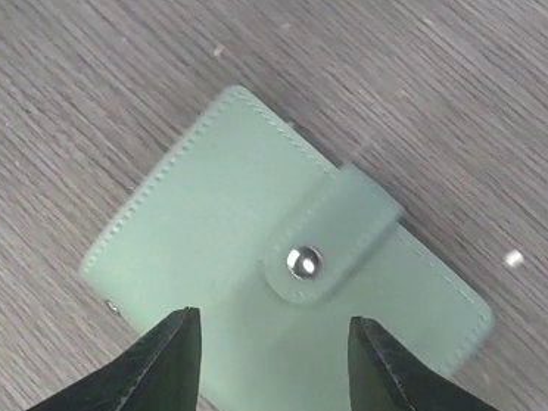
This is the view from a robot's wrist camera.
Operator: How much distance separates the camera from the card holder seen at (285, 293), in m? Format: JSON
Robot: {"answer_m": 0.183}
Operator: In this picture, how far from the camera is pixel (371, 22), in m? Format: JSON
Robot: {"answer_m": 0.205}
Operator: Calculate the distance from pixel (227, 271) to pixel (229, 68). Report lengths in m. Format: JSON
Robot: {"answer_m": 0.068}
